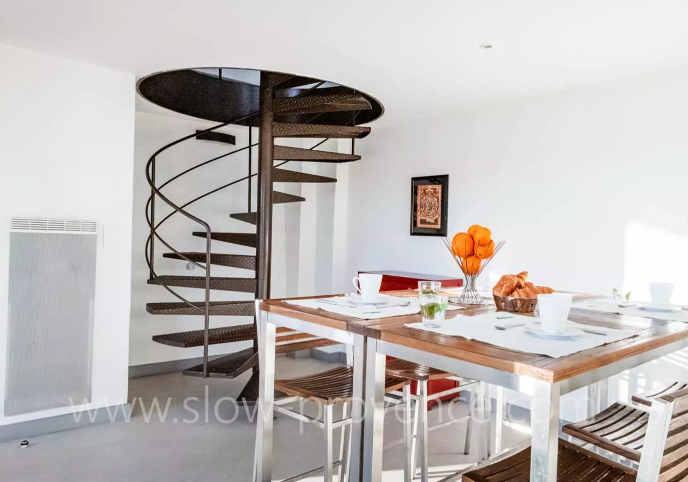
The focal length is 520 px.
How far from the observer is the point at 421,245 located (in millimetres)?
4690

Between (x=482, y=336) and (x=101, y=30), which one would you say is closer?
(x=482, y=336)

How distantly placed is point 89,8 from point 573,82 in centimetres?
292

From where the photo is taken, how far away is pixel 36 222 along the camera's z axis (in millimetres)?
3484

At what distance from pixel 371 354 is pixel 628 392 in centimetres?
268

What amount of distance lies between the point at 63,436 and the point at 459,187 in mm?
3397

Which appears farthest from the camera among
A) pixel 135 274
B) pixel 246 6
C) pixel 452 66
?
pixel 135 274

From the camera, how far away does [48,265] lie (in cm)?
353

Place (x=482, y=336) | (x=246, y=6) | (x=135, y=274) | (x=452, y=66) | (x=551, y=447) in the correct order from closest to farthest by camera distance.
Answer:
(x=551, y=447)
(x=482, y=336)
(x=246, y=6)
(x=452, y=66)
(x=135, y=274)

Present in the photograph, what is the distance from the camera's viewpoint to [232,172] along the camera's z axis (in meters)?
5.31

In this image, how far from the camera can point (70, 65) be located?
11.7 feet

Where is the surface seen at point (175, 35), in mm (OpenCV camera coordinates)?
(-926, -1136, 2949)

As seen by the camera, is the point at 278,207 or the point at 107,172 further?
the point at 278,207

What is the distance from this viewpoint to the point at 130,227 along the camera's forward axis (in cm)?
383

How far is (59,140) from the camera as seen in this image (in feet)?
11.7

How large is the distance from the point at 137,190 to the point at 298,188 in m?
1.65

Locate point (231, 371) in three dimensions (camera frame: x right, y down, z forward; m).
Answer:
(-0.79, 0.93, 3.78)

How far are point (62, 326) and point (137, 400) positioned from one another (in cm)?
93

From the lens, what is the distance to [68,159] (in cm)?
360

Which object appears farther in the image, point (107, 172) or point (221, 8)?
point (107, 172)

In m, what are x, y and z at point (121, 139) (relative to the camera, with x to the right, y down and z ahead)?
(-1.57, -0.72, 3.81)

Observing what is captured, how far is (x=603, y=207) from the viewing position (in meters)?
3.47

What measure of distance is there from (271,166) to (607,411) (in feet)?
9.29
